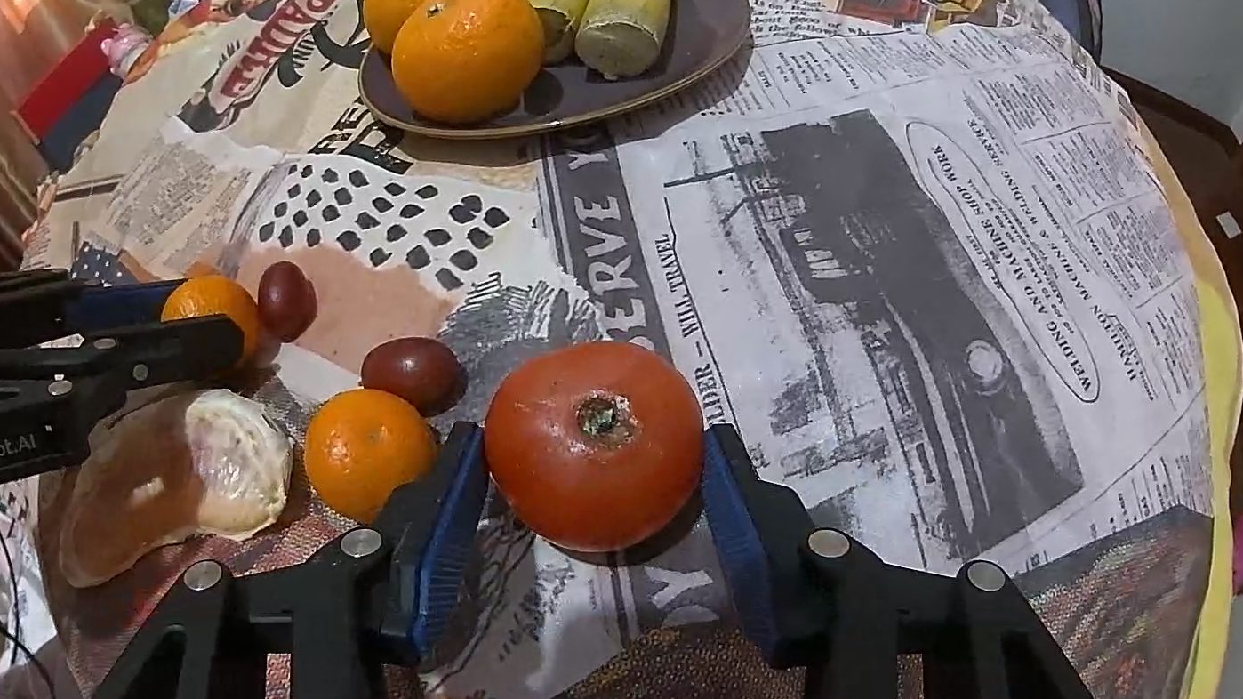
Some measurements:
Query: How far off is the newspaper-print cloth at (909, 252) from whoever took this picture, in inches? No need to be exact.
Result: The distance from the camera to the newspaper-print cloth at (909, 252) is 6 inches.
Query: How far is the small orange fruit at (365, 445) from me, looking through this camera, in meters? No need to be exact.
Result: From where the picture was taken, the small orange fruit at (365, 445) is about 0.12 meters away.
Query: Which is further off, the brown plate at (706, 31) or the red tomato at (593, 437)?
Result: Comparing the red tomato at (593, 437) and the brown plate at (706, 31), the more distant object is the brown plate.
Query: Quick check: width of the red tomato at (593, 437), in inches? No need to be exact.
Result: Side to side, the width of the red tomato at (593, 437) is about 2 inches.
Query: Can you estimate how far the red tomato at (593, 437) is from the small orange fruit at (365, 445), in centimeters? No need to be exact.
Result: As the crow flies, the small orange fruit at (365, 445) to the red tomato at (593, 437) is 6 centimeters.
